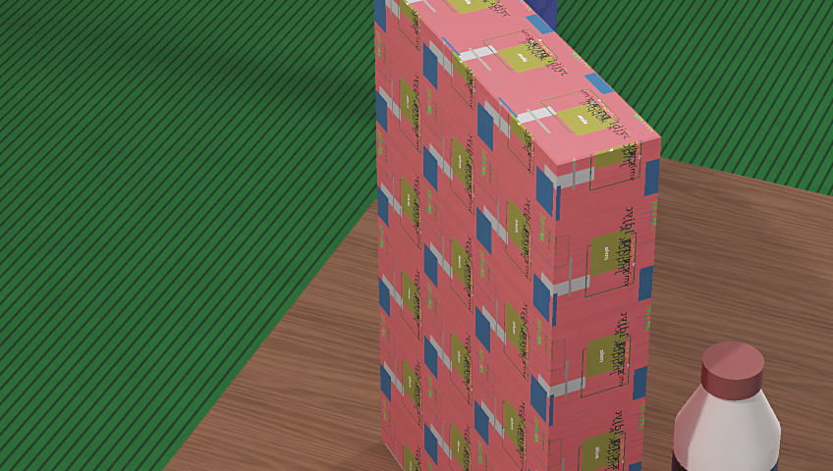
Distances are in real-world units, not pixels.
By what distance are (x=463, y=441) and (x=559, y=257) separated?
0.633 ft

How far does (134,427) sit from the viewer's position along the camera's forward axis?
2741mm

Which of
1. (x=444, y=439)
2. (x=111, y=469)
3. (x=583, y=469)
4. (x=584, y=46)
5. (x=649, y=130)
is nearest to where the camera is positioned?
(x=649, y=130)

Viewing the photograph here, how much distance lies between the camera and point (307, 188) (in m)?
3.110

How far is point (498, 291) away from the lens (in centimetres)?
119.0

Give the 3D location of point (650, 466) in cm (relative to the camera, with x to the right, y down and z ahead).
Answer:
(12.7, 12.6, 138.5)

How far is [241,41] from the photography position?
339.5 centimetres

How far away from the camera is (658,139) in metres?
1.110

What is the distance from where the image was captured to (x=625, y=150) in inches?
43.48

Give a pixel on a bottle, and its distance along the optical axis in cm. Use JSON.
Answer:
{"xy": [727, 416], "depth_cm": 123.7}

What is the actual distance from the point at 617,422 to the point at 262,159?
1998mm

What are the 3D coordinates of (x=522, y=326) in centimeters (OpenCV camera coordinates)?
(4.9, 4.2, 117.4)

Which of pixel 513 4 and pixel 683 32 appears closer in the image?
pixel 513 4

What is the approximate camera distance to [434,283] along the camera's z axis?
4.150ft

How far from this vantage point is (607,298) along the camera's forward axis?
1.148m

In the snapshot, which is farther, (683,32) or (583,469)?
(683,32)

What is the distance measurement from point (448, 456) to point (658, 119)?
6.439ft

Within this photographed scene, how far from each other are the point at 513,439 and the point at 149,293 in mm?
1752
